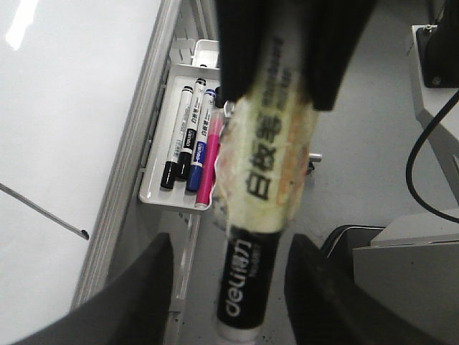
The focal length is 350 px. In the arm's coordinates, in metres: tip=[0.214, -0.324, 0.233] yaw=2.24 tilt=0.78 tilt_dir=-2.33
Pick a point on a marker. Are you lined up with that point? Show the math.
Marker: at (169, 172)
Going straight down, the gripper lands at: (228, 258)
Offset right in the image ~ -0.105 m
Offset up in the image ~ 0.139 m
Image right, in the arm's axes = (cos(yaw), sin(yaw)) = (cos(2.24), sin(2.24)) = (-0.620, 0.784)
Image up, in the arm's axes = (-sin(yaw), cos(yaw)) = (-0.784, -0.620)
Move = offset right * image right + offset up * image up = -0.105 * (-0.620, 0.784) + 0.139 * (-0.784, -0.620) = (-0.044, -0.169) m
Goal = tip + move = (0.214, -0.324) + (-0.044, -0.169) = (0.170, -0.493) m
Distance to move = sqrt((-0.044)**2 + (-0.169)**2) = 0.175 m
Lined up (within 0.02 m)? 0.175 >= 0.02, so no
